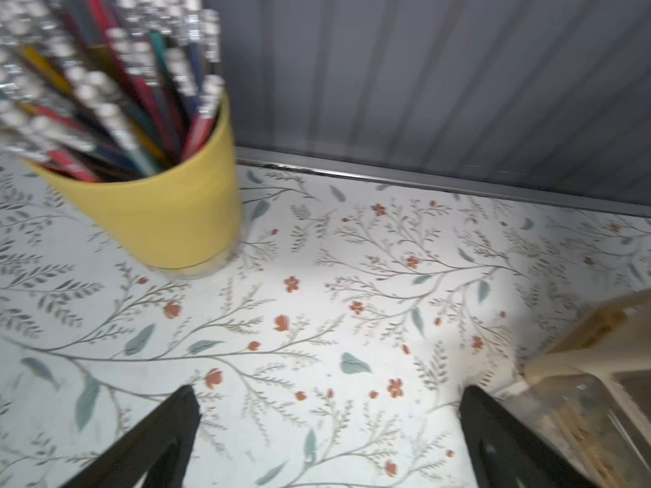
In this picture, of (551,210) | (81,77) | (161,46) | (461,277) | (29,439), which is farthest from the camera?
(551,210)

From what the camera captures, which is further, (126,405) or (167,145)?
(126,405)

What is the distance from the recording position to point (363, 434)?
0.25 meters

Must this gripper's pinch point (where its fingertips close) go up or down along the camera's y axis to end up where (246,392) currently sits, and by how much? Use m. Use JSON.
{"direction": "down", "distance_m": 0.074}

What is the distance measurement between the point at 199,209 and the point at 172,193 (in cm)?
2.7

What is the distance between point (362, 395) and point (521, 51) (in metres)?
0.34

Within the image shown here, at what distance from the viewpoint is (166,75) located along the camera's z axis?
0.15 meters

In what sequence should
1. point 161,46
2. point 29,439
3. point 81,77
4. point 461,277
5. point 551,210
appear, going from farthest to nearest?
point 551,210
point 461,277
point 29,439
point 161,46
point 81,77

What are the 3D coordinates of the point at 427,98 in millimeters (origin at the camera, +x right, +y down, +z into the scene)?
(112, -150, 299)

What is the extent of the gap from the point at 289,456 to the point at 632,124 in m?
0.50

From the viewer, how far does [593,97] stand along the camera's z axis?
29.1 centimetres

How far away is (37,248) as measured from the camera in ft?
0.89

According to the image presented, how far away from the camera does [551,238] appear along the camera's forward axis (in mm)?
377

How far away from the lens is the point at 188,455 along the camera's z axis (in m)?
0.09

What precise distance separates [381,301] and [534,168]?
11.75 inches

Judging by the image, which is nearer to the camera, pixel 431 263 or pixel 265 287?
pixel 265 287

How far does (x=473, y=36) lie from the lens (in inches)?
9.69

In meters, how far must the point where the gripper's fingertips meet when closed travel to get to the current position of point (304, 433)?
0.18

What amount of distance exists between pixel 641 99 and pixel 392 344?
36.5 centimetres

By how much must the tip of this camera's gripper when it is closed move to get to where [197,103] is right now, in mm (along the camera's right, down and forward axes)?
(-67, -119, 47)

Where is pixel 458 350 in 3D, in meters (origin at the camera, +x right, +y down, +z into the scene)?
(0.142, 0.107, 0.291)

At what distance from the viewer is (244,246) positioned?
11.97 inches

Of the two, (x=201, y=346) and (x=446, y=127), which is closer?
(x=201, y=346)

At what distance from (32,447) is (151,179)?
229 mm

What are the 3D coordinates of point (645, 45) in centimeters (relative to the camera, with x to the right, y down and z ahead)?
(29.3, -17.0, 24.6)

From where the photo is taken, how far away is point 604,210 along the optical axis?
41.6cm

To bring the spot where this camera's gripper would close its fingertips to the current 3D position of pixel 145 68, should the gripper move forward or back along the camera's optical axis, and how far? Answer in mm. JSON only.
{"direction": "forward", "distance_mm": 37}
